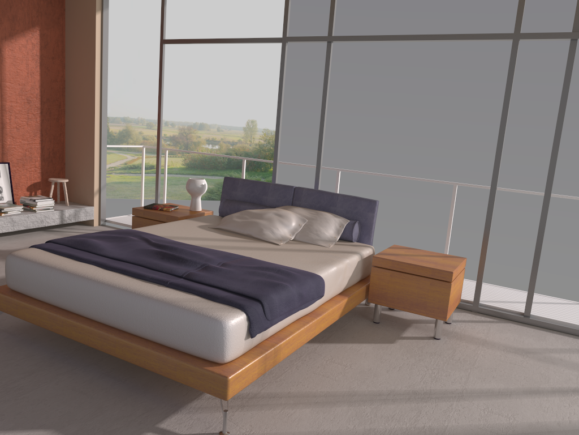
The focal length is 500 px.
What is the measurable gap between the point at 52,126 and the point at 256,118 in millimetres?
18484

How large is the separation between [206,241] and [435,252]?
193 centimetres

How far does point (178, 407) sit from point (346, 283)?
64.0 inches

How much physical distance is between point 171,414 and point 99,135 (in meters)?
4.89

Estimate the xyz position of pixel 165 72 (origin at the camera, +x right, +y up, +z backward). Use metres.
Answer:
(-5.60, 6.57, -22.73)

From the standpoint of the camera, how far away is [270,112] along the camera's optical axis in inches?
980

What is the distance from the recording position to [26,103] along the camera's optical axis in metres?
6.26

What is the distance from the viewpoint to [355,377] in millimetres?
3171

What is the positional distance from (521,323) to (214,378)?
3072 mm

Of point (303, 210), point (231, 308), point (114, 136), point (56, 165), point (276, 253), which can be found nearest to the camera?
point (231, 308)

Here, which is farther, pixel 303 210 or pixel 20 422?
pixel 303 210

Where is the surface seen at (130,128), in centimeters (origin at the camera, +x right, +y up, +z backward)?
(-716, 402, -2265)

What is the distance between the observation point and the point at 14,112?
6152mm

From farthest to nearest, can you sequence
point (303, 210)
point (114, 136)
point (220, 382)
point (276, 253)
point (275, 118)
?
point (275, 118) > point (114, 136) > point (303, 210) > point (276, 253) > point (220, 382)

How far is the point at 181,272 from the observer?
304 cm

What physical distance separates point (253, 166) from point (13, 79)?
19.1m

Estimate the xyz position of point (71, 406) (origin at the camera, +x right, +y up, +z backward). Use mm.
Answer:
(-1137, -984, -2617)

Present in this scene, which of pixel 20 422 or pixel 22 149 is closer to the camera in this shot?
pixel 20 422

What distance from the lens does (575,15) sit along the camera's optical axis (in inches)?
155

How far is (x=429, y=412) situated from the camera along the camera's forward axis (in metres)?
2.83

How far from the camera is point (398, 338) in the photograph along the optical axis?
384cm

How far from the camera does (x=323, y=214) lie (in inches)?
175

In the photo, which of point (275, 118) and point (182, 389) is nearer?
point (182, 389)
